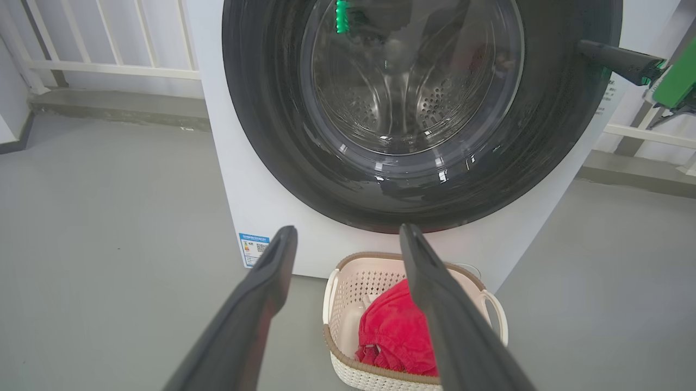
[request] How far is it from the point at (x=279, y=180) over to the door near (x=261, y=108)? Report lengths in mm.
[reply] 122 millimetres.
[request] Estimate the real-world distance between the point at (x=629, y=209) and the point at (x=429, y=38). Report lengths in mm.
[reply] 1359 millimetres.
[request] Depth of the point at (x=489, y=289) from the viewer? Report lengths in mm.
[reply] 622 millimetres.
